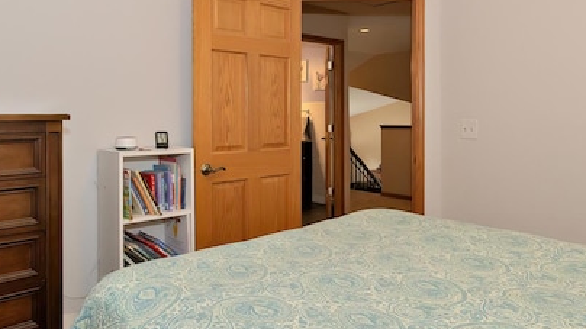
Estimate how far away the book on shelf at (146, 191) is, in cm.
251.0
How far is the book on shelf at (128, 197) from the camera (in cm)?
247.1
